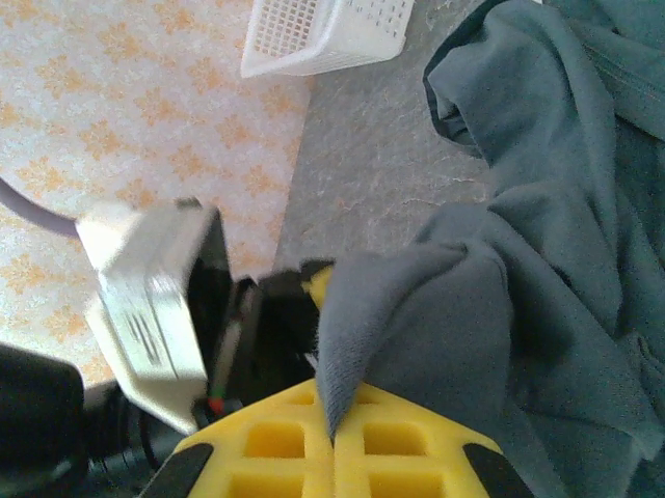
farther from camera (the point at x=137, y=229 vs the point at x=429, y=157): the point at x=429, y=157
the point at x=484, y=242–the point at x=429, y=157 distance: 8.5 inches
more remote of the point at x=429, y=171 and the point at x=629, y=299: the point at x=429, y=171
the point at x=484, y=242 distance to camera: 7.4 inches
